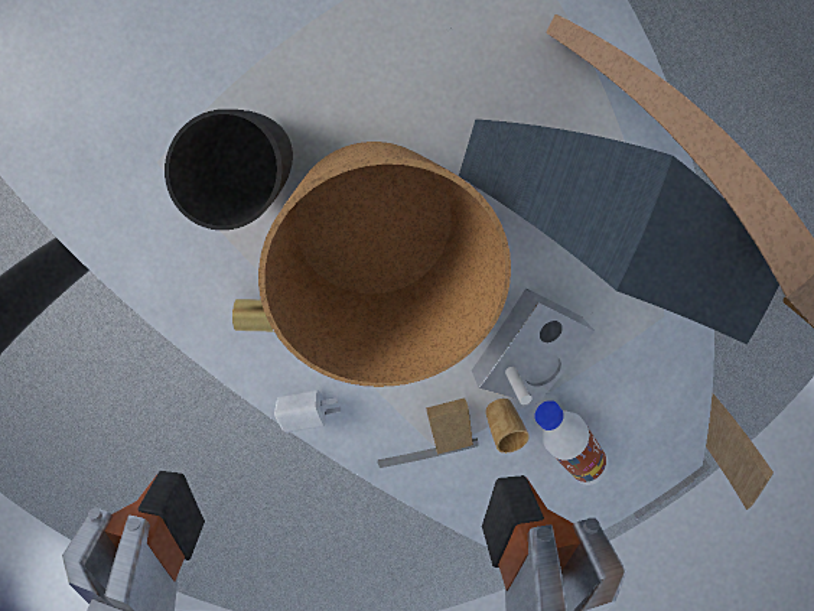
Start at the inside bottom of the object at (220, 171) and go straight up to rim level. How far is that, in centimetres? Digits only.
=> 6.7
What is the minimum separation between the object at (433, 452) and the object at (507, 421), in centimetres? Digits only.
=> 3.4
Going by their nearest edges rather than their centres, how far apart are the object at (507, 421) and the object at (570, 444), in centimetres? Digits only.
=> 1.6
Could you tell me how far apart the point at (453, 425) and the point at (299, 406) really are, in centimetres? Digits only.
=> 16.1
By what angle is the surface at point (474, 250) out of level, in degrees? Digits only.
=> 90
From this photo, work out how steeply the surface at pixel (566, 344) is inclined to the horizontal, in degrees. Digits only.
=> 0
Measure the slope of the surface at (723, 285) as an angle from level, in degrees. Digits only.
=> 0
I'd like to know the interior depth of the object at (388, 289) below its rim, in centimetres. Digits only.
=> 10.6
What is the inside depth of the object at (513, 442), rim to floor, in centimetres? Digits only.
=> 4.7
